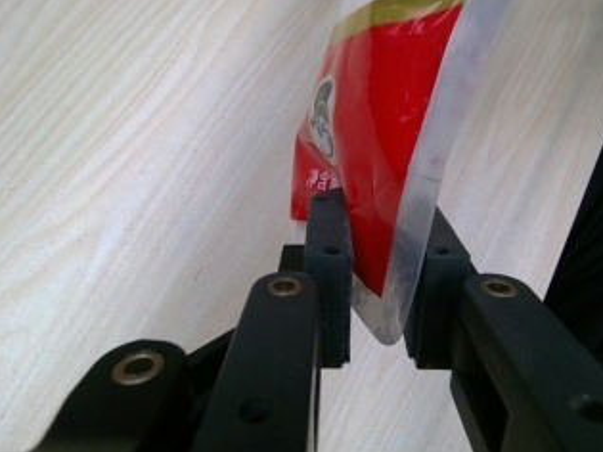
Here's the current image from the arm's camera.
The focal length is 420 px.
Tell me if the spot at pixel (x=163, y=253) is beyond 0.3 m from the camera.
no

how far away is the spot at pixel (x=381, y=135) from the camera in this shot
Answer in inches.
Close to 3.2 in.

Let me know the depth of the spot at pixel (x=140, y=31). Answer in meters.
Estimated at 0.270 m.

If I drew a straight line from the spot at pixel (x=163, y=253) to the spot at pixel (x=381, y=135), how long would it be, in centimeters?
The distance is about 17.9 cm.

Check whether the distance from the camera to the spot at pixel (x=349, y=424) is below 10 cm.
no

